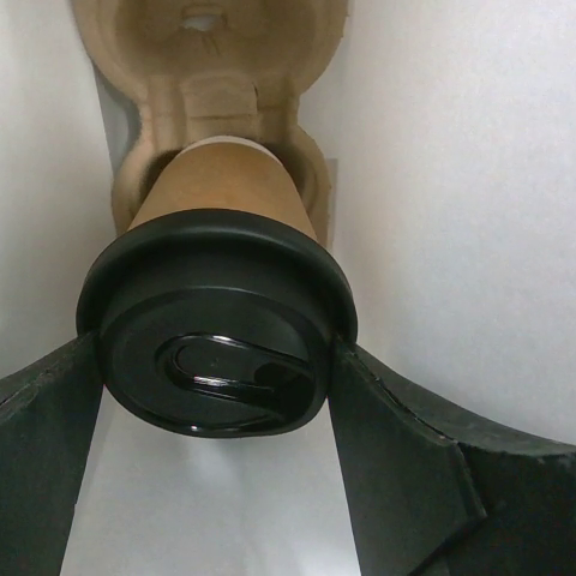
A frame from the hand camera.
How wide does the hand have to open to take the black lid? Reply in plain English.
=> Side to side, the width of the black lid is about 8.6 cm.
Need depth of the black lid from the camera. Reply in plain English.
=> Relative to the camera, the black lid sits at a depth of 12.6 cm.
